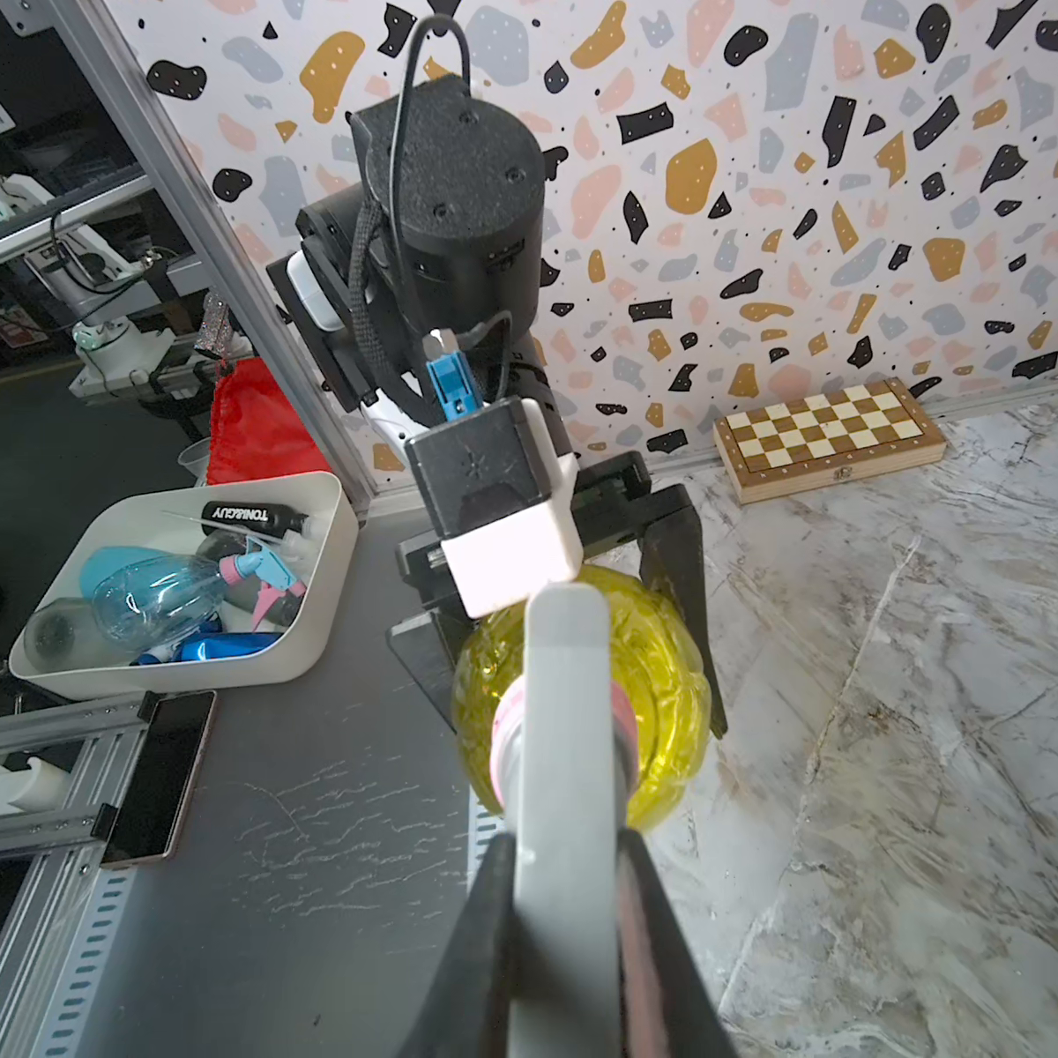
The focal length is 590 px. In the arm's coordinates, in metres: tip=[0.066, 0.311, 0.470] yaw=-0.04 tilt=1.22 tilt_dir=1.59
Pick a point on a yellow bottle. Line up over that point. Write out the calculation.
Yellow bottle: pixel (657, 659)
Going straight down, the gripper lands at: (569, 864)
Error right in the image ≈ 0.018 m
Error up in the image ≈ 0.081 m
Image right, in the arm's axes = (cos(yaw), sin(yaw)) = (cos(-0.04), sin(-0.04)) = (0.999, -0.040)
Image up, in the arm's axes = (-sin(yaw), cos(yaw)) = (0.040, 0.999)
Move = error right * image right + error up * image up = 0.018 * (0.999, -0.040) + 0.081 * (0.040, 0.999) = (0.021, 0.080) m
Goal = tip + move = (0.066, 0.311) + (0.021, 0.080) = (0.087, 0.391) m
Length of the move = sqrt(0.021^2 + 0.080^2) = 0.083 m
Lined up before moving (within 0.02 m)? 0.083 >= 0.02, so no
